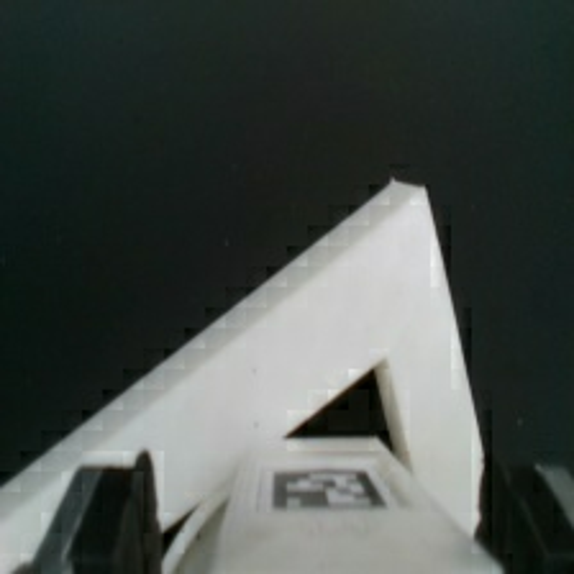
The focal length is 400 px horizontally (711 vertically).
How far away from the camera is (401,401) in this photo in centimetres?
11.7

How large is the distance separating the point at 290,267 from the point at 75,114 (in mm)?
75

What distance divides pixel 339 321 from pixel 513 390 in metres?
0.08

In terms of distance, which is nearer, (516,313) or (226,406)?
(226,406)

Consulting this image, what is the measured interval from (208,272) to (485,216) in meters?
0.10

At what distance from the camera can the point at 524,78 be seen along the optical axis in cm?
14.0

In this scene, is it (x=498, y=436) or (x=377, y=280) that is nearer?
(x=377, y=280)

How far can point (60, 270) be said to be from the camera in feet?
0.44

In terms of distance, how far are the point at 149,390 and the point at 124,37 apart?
0.06 meters

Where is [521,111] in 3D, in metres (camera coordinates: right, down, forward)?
(0.080, -0.033, 0.141)

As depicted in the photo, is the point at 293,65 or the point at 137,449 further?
the point at 293,65

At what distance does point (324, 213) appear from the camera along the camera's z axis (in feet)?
0.46

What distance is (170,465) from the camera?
114mm

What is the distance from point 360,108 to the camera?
13.7cm

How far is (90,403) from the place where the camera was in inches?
5.49

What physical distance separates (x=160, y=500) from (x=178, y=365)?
23 millimetres

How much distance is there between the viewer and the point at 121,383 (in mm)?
140

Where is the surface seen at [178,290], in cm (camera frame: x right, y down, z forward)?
(-3.9, 0.2, 13.8)

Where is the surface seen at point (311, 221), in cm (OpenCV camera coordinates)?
(0.7, -1.2, 13.9)

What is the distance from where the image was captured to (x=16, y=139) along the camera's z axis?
13.0cm

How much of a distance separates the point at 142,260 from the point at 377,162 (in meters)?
0.08
